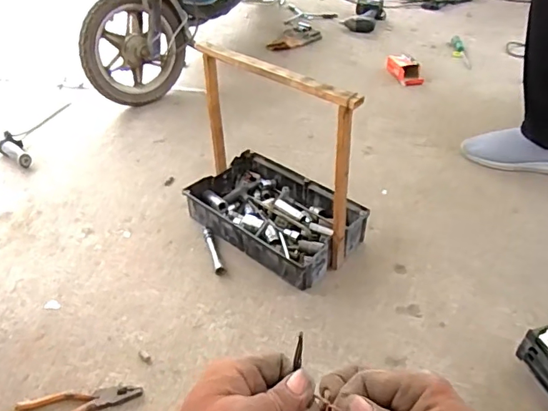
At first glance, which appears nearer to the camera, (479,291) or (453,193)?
(479,291)

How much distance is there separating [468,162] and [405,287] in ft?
1.382

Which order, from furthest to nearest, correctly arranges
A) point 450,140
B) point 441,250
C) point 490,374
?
1. point 450,140
2. point 441,250
3. point 490,374

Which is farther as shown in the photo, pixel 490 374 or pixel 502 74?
pixel 502 74

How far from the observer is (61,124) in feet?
4.417

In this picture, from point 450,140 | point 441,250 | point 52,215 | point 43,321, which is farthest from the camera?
point 450,140

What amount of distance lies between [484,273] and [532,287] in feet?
0.272

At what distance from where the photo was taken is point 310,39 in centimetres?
170.5

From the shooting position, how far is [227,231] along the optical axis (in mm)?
986

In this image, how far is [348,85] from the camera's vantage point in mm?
1461

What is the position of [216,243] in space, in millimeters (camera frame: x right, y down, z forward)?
(-117, 78, 997)

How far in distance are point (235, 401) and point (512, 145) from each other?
105.2cm

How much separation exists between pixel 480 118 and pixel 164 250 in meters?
0.899

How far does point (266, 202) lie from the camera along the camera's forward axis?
1.058 metres

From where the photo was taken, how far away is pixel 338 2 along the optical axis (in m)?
1.974

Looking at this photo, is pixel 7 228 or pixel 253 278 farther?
pixel 7 228

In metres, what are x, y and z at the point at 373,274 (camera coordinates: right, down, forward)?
(0.192, 0.133, 0.942)

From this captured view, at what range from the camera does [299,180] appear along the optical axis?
106.3 cm

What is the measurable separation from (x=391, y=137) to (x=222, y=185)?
18.98 inches

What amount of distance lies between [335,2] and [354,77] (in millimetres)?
637

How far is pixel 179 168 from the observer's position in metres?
1.194

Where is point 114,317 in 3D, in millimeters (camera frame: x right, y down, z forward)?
(-282, 198, 866)

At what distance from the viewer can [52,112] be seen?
1382mm
